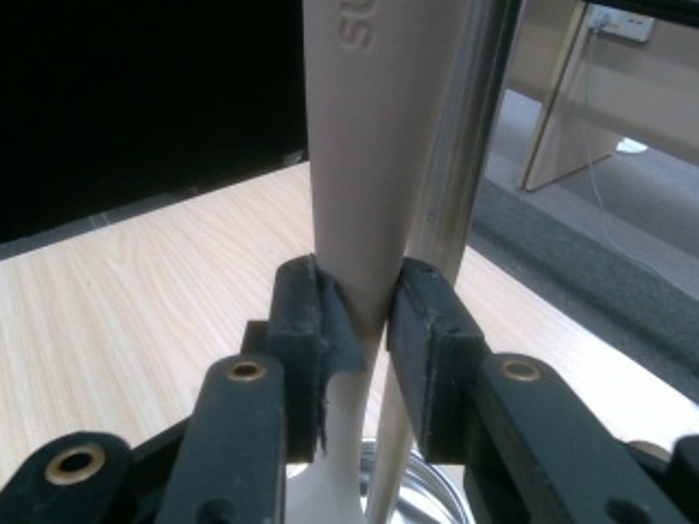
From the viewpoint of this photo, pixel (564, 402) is sixty-six millimetres away.
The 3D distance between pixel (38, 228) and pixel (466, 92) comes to seven hundred thirteen millimetres.
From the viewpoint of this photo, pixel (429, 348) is seventy-seven millimetres away.
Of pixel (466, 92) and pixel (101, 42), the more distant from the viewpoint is pixel (101, 42).
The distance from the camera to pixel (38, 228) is six hundred fifty millimetres.
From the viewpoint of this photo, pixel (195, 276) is four hundred ninety-five millimetres away.
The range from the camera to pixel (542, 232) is one thousand seven hundred twenty-one millimetres.
